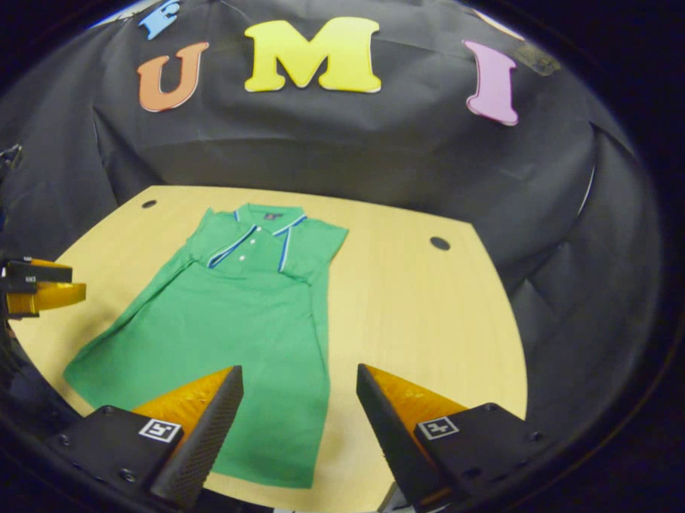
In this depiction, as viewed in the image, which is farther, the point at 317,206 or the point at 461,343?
the point at 317,206

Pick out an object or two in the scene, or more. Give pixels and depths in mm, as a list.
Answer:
- collar (260, 213): 572 mm
- shirt (234, 342): 286 mm
- desk (416, 311): 377 mm

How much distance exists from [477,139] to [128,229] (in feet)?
3.174

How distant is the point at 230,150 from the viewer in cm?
59.3

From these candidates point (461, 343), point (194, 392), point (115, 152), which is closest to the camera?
point (194, 392)

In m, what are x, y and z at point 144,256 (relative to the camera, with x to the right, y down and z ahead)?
(-0.418, -0.004, 0.390)

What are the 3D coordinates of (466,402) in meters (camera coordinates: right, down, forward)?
(0.188, 0.221, 0.244)

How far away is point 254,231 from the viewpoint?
50.4cm

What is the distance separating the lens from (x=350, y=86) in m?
0.448

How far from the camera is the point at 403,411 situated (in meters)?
0.086

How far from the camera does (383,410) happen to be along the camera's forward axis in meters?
0.091

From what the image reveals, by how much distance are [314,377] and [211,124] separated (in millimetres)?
749

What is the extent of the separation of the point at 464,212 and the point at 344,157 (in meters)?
0.383

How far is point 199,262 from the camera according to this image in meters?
0.397

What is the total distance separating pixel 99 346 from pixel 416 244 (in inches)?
26.35

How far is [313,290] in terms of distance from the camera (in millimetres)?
384

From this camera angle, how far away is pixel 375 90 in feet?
1.466

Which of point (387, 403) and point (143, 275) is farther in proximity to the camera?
point (143, 275)
